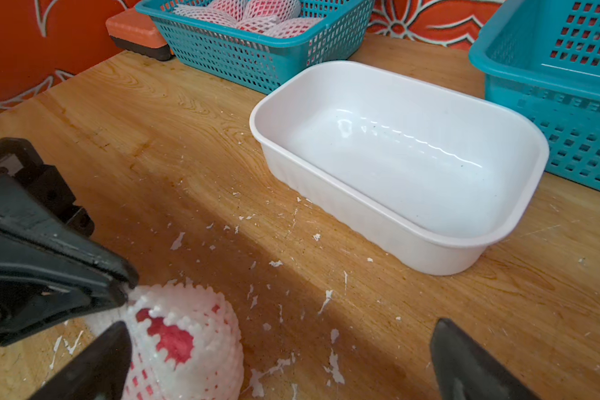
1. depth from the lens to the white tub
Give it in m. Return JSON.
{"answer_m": 0.339}
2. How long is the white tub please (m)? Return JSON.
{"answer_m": 0.253}
